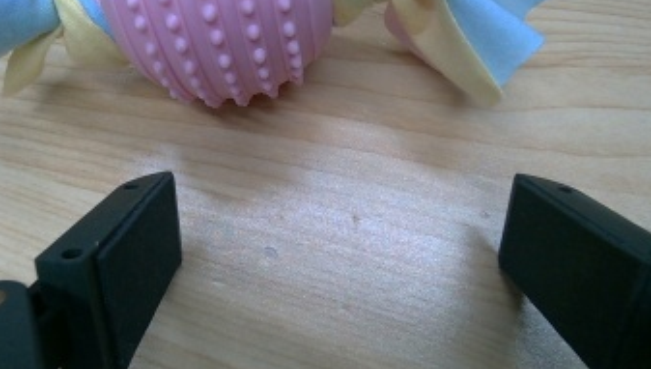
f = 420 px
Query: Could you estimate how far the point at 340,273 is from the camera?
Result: About 10.1 cm.
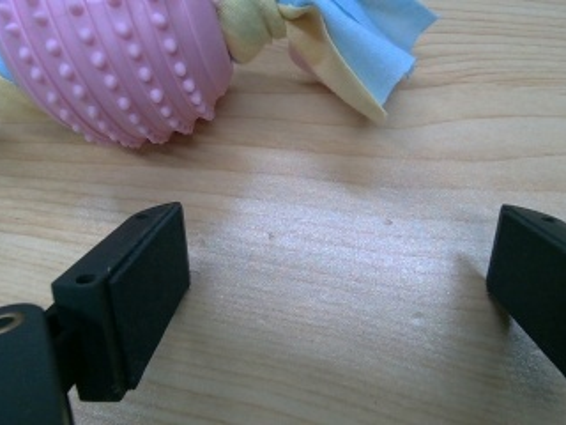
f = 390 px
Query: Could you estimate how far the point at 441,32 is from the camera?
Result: About 14.0 cm.
